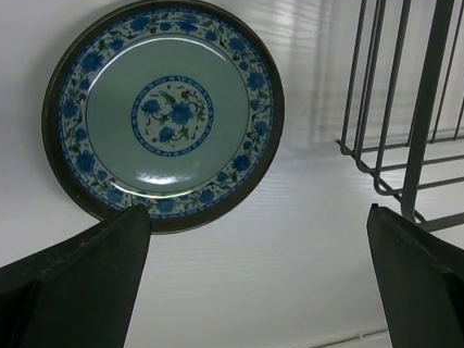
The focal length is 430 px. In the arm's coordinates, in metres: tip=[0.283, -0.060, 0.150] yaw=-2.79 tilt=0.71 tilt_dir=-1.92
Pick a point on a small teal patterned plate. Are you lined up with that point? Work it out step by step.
Small teal patterned plate: at (163, 111)
Going straight down, the gripper lands at: (152, 121)
Gap right in the image ≈ 0.008 m
Gap up in the image ≈ 0.005 m
Image right, in the arm's axes = (cos(yaw), sin(yaw)) = (cos(-2.79), sin(-2.79)) = (-0.939, -0.344)
Image up, in the arm's axes = (-sin(yaw), cos(yaw)) = (0.344, -0.939)
Move = gap right * image right + gap up * image up = 0.008 * (-0.939, -0.344) + 0.005 * (0.344, -0.939) = (-0.006, -0.007) m
Goal = tip + move = (0.283, -0.060) + (-0.006, -0.007) = (0.277, -0.067) m
Distance to move = sqrt((-0.006)^2 + (-0.007)^2) = 0.009 m
Lined up (within 0.02 m)? 0.009 < 0.02, so yes
